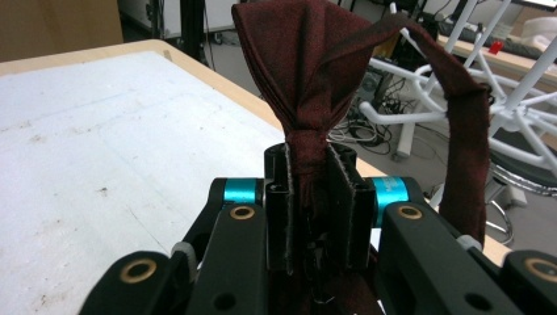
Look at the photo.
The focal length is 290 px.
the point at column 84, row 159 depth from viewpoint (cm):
33.5
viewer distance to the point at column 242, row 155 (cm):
38.9
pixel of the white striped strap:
white striped strap not found
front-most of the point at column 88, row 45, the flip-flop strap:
flip-flop strap not visible
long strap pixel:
column 468, row 131
